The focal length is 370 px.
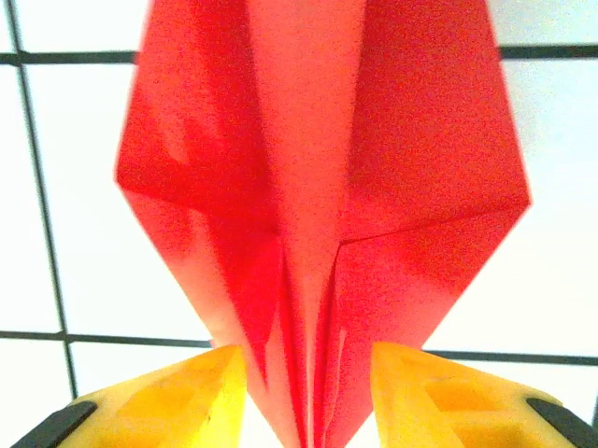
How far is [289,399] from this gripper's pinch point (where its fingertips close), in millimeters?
28

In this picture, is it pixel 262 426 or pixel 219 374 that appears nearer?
pixel 219 374

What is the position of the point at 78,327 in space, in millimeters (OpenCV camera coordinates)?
(-85, 38, 140)

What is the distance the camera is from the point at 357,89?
0.105 metres

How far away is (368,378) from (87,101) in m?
0.128

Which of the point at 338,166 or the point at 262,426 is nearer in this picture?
the point at 338,166

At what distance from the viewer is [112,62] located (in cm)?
11.6

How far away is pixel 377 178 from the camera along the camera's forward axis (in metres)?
0.111

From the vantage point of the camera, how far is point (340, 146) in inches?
4.15

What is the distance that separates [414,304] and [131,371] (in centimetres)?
11.0

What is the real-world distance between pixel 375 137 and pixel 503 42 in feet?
0.153

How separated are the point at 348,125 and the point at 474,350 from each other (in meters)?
0.091

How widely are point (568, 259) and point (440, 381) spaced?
0.268 ft

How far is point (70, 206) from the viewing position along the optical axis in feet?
0.423

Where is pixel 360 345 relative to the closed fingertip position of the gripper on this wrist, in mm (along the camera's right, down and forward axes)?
(17, 1, 19)

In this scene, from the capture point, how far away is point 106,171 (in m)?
0.125

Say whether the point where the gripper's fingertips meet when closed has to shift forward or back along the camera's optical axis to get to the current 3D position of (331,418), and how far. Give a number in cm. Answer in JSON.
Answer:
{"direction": "forward", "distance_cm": 2.4}

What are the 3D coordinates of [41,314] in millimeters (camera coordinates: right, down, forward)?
(-99, 33, 140)

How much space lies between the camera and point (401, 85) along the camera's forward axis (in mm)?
104

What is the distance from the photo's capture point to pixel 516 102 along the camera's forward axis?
0.110 m

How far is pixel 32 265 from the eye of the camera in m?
0.136

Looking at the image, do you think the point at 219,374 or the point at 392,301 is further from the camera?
the point at 392,301

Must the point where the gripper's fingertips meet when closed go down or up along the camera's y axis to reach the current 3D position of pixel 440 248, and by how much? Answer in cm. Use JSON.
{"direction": "up", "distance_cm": 2.8}

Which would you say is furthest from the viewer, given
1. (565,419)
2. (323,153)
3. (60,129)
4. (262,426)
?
(262,426)

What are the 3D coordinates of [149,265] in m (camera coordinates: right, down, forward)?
(-0.054, 0.014, 0.132)

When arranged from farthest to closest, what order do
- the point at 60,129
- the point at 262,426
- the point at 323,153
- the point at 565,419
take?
the point at 262,426 > the point at 60,129 > the point at 323,153 > the point at 565,419

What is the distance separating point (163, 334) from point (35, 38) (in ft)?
0.354
